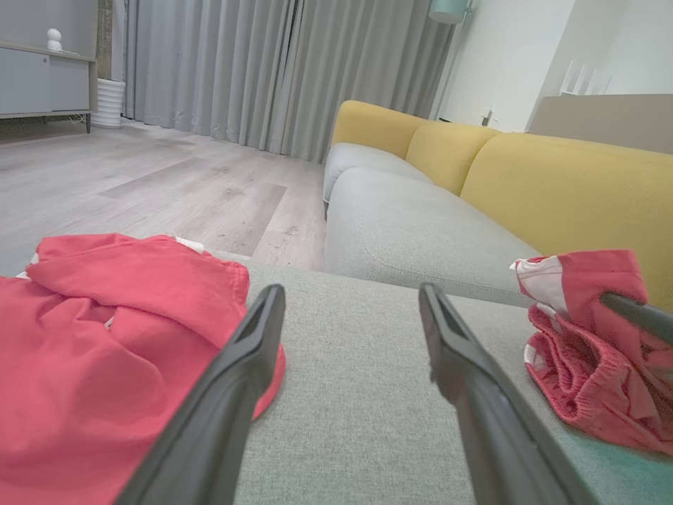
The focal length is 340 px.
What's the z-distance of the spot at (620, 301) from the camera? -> 24.7 cm.
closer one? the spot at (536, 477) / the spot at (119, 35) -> The spot at (536, 477).
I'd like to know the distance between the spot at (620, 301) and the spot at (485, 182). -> 133.8 cm.
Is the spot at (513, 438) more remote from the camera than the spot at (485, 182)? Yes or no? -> No.
